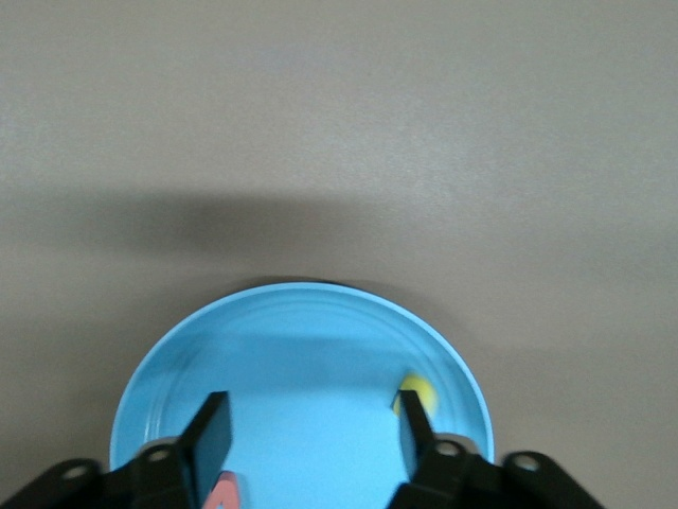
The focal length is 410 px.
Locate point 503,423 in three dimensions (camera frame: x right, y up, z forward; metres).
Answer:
(0.094, -0.097, 0.236)

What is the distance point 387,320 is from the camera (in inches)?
8.32

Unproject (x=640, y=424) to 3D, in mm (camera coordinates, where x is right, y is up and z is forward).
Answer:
(176, -99, 239)

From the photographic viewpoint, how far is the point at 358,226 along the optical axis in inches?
8.49

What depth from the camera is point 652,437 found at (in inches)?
9.48

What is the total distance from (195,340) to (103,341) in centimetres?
5.5

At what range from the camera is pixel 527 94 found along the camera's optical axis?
0.685 feet

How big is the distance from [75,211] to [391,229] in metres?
0.164

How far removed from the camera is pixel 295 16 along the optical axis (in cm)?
19.9

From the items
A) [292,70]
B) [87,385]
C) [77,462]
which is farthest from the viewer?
[87,385]

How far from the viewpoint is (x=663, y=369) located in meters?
0.235

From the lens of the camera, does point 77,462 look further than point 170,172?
No

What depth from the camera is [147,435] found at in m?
0.215

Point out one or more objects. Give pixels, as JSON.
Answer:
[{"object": "yellow letter", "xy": [422, 392]}]

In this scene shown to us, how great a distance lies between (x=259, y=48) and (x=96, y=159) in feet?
0.325

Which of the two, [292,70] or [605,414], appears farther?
[605,414]

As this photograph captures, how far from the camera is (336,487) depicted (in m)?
0.232

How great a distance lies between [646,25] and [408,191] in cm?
14.5
